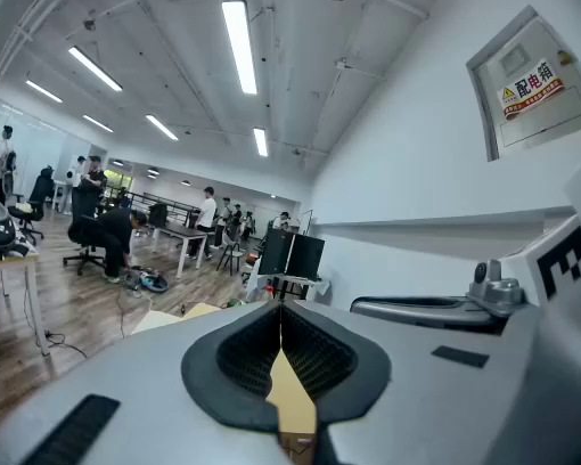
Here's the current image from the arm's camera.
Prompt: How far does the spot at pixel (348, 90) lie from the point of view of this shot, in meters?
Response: 1.76 m or so.

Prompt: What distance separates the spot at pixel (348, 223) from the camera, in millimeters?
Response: 1837 mm from the camera.

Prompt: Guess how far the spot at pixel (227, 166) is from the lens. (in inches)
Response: 183 in, roughly.

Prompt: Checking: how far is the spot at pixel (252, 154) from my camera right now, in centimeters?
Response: The depth is 472 cm.

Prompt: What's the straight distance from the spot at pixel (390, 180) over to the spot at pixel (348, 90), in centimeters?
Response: The distance is about 157 cm.

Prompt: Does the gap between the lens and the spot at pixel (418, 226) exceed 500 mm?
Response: Yes.

